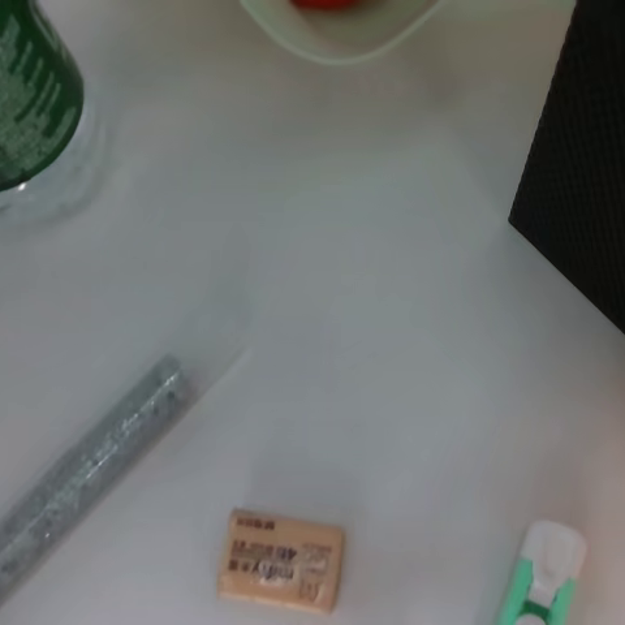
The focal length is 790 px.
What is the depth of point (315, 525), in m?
0.212
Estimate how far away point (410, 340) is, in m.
0.237
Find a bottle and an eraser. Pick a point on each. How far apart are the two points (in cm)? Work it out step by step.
Bottle: at (12, 129), depth ≈ 20.9 cm
Eraser: at (281, 560), depth ≈ 20.9 cm
Offset in the image plane ≈ 13.4 cm
Depth offset = 20.9 − 20.9 = 0.0 cm
Straight-line distance = √(offset in the image plane² + depth offset²) = √(13.4² + 0.0²) = 13.4 cm
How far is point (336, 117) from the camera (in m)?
0.262
